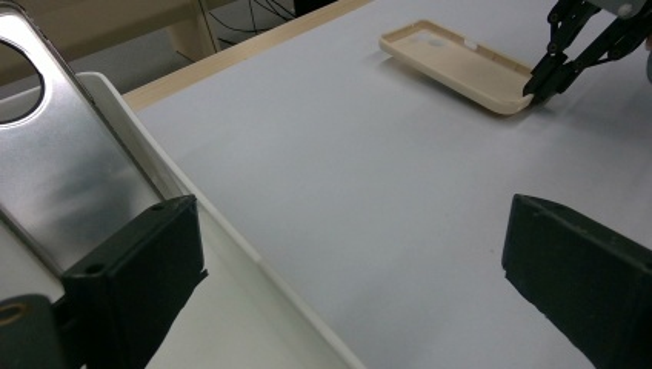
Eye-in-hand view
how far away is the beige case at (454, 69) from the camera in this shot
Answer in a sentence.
The beige case at (454, 69) is at a depth of 36.3 cm.
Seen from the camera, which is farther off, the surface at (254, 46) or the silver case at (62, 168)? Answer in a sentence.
Measured from the camera, the farther of the surface at (254, 46) and the silver case at (62, 168) is the surface at (254, 46).
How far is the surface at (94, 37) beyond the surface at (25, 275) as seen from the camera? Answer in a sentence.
The surface at (94, 37) is more remote from the camera than the surface at (25, 275) by 114.4 cm.
